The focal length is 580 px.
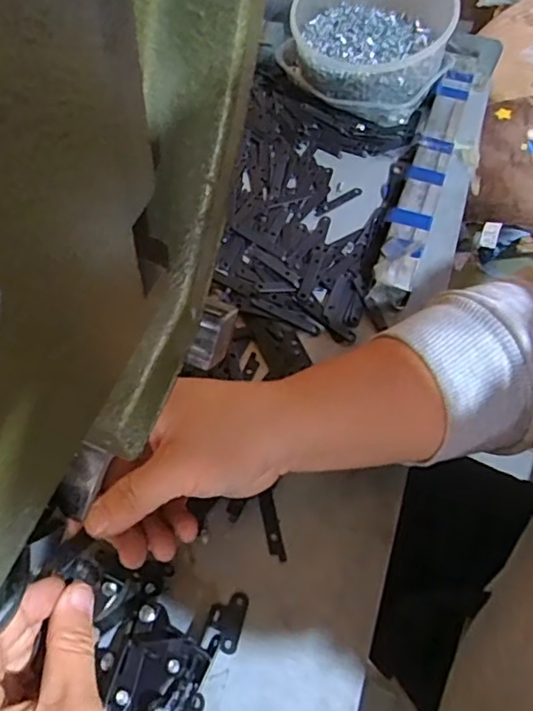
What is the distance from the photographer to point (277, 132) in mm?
540

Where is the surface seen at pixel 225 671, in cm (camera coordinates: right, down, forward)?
(-2.3, 16.2, 32.7)

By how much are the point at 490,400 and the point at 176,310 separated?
21.3 centimetres

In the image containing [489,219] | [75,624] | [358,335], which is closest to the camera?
[75,624]

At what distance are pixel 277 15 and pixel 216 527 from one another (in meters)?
0.55

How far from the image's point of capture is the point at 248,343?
42.5 cm

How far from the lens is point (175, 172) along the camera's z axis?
0.16m

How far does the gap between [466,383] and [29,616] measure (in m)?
0.24

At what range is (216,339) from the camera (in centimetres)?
19.5

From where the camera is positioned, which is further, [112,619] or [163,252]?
[112,619]

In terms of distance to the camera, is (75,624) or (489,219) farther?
(489,219)

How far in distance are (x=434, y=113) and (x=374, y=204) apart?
10.9 centimetres

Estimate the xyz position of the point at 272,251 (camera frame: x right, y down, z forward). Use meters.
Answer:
(0.004, -0.084, 0.460)

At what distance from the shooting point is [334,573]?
35.5 cm

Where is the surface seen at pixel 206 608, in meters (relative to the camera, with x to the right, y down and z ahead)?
(-0.035, 0.137, 0.340)

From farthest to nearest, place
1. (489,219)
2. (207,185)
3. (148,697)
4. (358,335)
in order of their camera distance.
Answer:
1. (489,219)
2. (358,335)
3. (148,697)
4. (207,185)

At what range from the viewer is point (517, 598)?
1.119 ft

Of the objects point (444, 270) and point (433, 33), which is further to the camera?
point (433, 33)

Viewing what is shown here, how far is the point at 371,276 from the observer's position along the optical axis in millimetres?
445

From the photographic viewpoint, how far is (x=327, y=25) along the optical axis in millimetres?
561

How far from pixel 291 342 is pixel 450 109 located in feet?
0.95

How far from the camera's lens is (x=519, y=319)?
1.105ft

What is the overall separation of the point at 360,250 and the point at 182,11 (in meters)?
0.34
